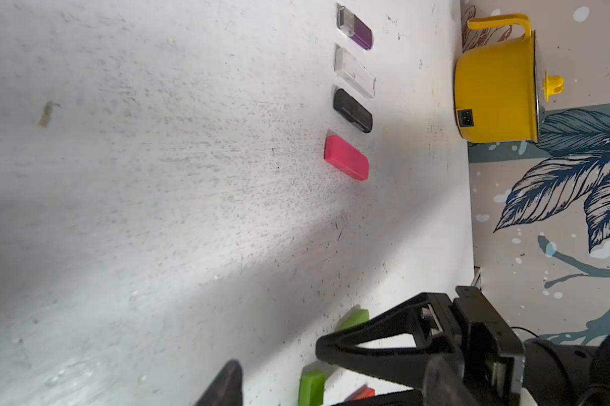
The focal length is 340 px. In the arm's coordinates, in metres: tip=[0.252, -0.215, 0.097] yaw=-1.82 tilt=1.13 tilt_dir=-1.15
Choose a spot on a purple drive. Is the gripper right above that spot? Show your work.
Purple drive: pixel (353, 27)
Going straight down, the gripper lands at: (156, 327)
Offset right in the picture ≈ 0.142 m
Offset up in the picture ≈ 0.187 m
Picture right, in the arm's axes = (cos(yaw), sin(yaw)) = (cos(-1.82), sin(-1.82)) = (-0.247, -0.969)
Picture up, in the arm's axes = (-sin(yaw), cos(yaw)) = (0.969, -0.247)
Move = offset right × picture right + offset up × picture up = 0.142 × (-0.247, -0.969) + 0.187 × (0.969, -0.247) = (0.146, -0.184) m
Target = tip + move = (0.252, -0.215) + (0.146, -0.184) = (0.398, -0.399) m
Distance to move = √(0.146² + (-0.184)²) = 0.235 m
Lined up (within 0.02 m)? 0.235 ≥ 0.02, so no
